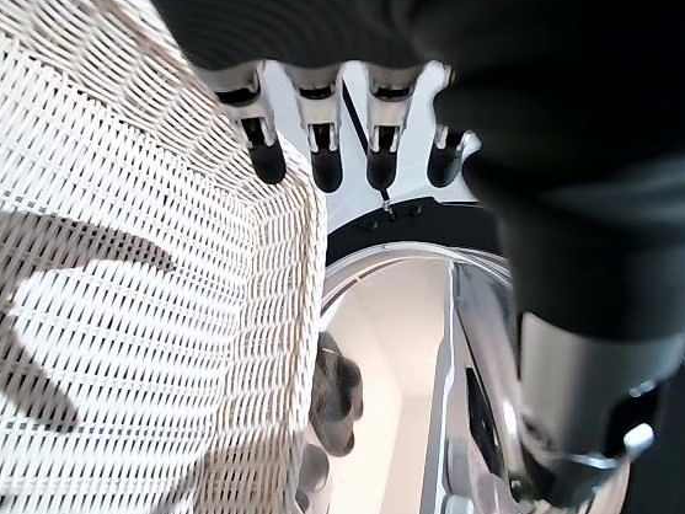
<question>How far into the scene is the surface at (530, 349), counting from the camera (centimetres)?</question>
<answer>About 7.2 cm</answer>
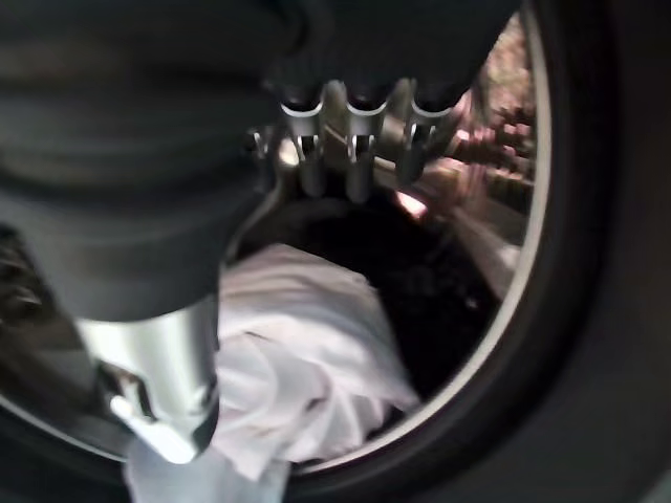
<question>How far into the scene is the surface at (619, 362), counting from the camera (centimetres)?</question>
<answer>About 14.3 cm</answer>
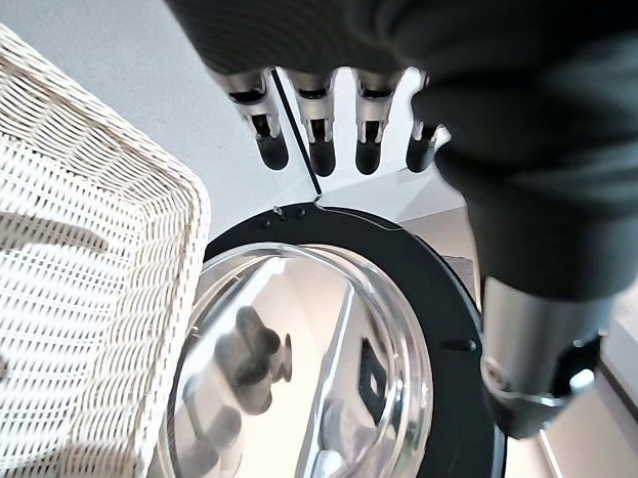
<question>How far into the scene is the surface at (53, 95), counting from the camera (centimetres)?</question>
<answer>About 24.9 cm</answer>
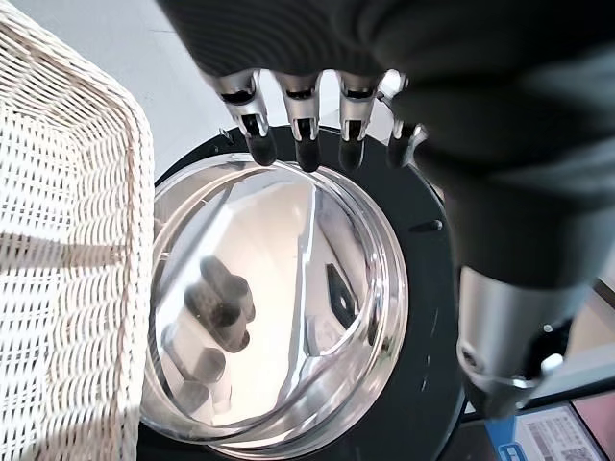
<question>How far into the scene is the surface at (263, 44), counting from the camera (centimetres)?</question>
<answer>About 7.1 cm</answer>
